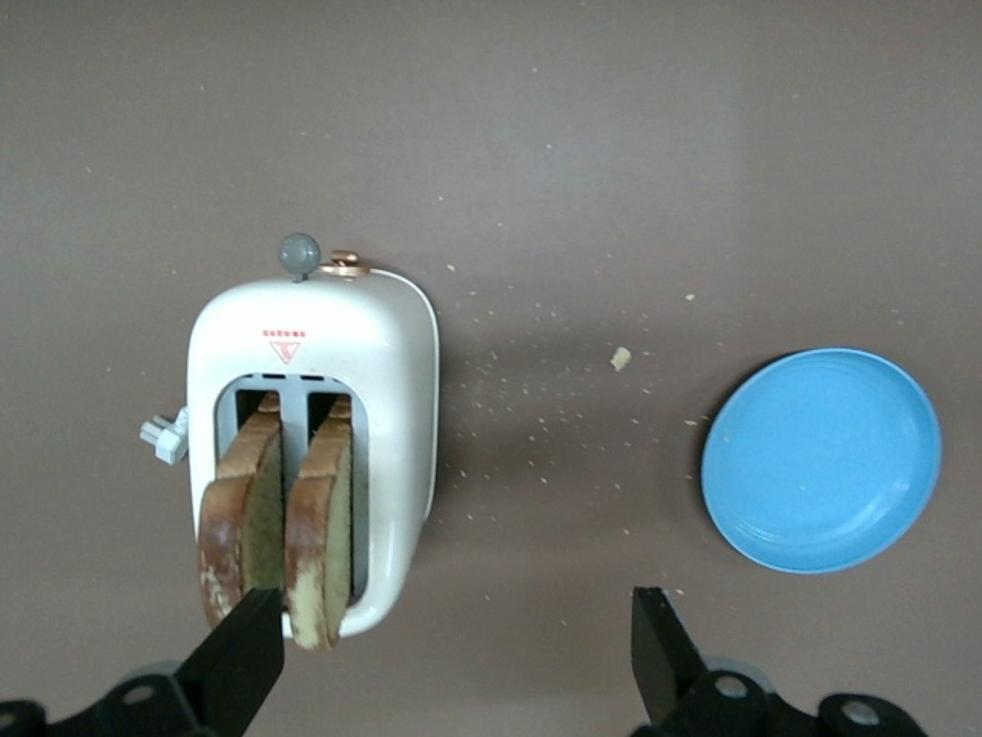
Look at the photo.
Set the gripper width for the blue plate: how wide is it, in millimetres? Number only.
196

